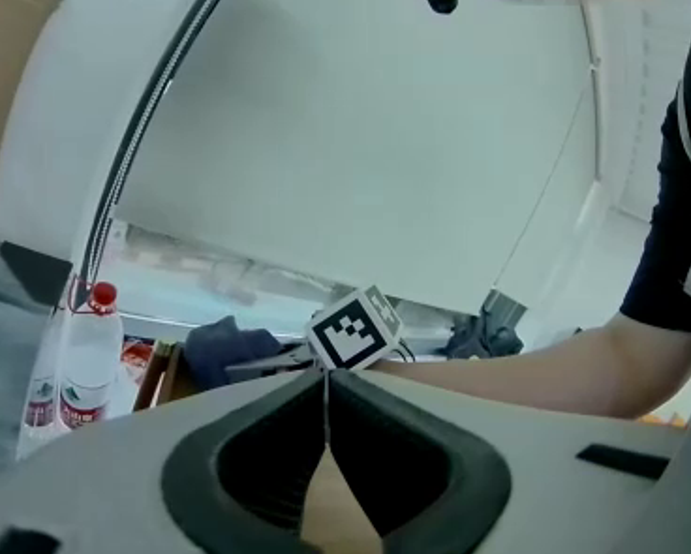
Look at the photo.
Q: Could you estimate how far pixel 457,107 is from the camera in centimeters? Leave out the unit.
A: 69.7
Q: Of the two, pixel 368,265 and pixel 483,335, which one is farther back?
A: pixel 483,335
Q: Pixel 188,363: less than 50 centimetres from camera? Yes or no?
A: Yes.
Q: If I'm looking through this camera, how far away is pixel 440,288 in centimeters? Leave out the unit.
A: 114.9
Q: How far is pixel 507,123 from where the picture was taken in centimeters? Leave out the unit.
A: 89.4
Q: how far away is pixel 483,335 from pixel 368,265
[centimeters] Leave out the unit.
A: 133.5
